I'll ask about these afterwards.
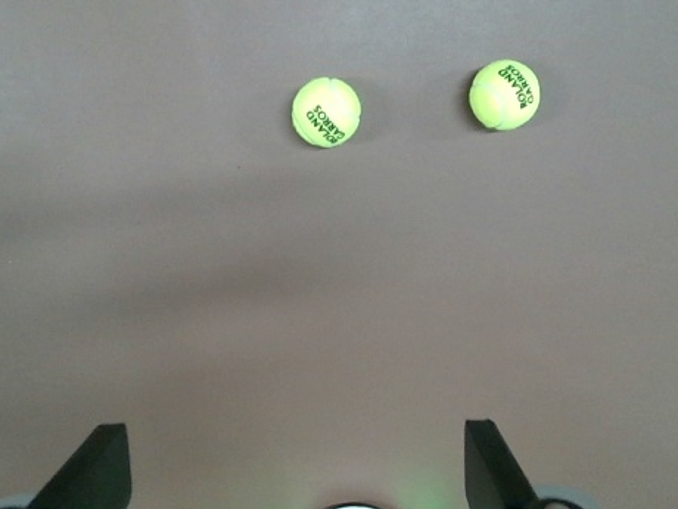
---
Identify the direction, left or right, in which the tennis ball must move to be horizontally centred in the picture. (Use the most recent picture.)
left

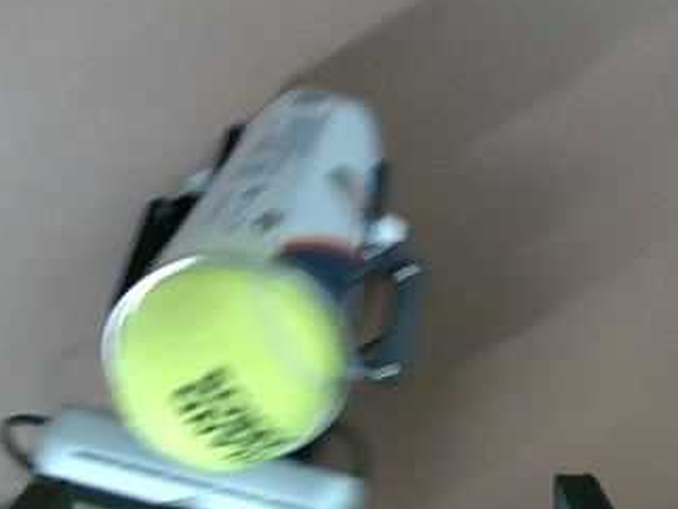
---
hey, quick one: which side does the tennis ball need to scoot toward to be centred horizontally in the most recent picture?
right

